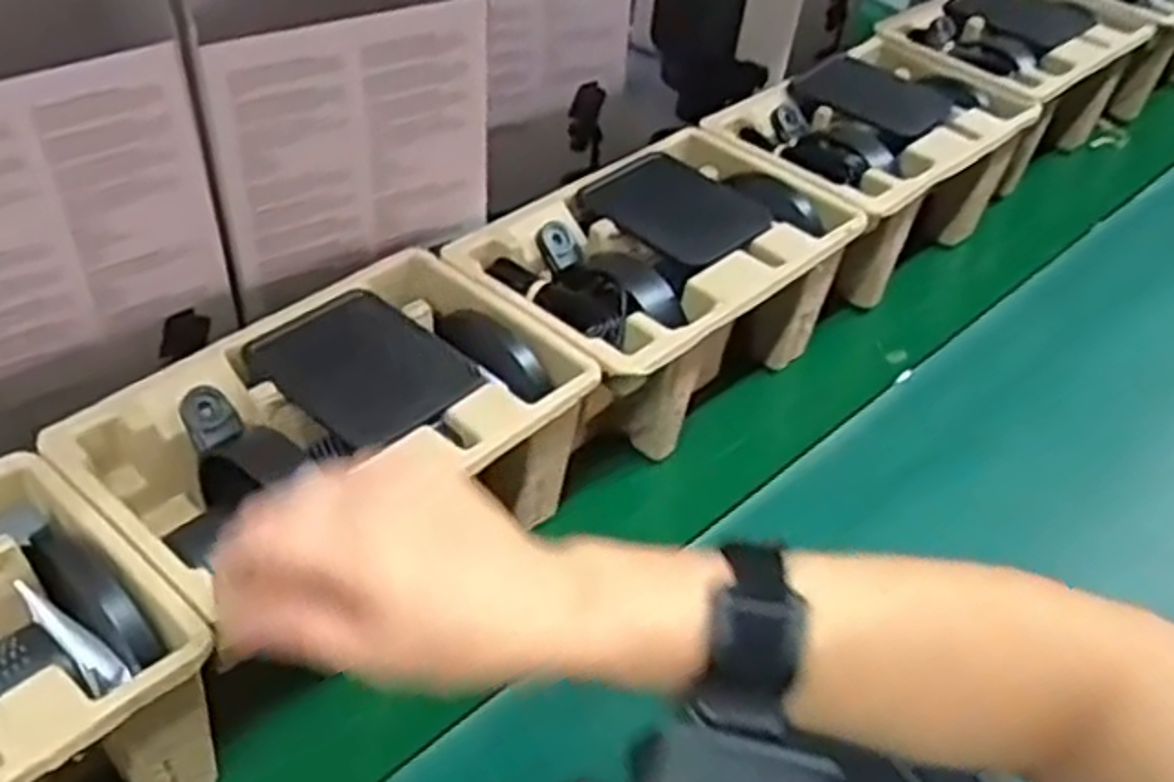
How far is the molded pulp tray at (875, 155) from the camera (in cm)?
76.8
